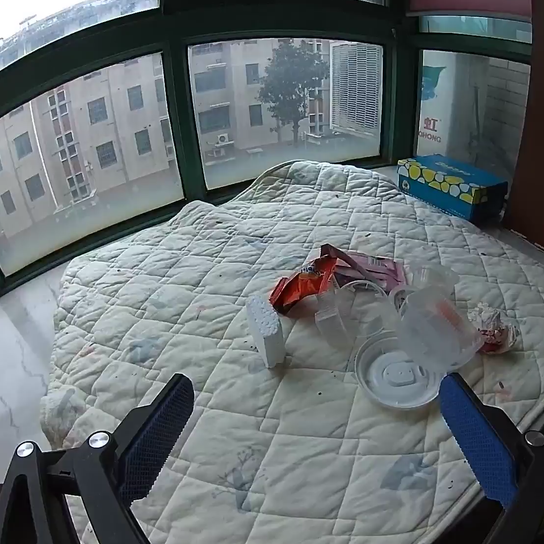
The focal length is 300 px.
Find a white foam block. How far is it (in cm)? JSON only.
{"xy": [263, 319], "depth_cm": 29.1}
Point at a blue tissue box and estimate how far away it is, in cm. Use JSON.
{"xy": [457, 188], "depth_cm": 53.8}
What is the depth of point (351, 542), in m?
0.176
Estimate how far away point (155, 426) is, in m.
0.078
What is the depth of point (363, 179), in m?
0.687
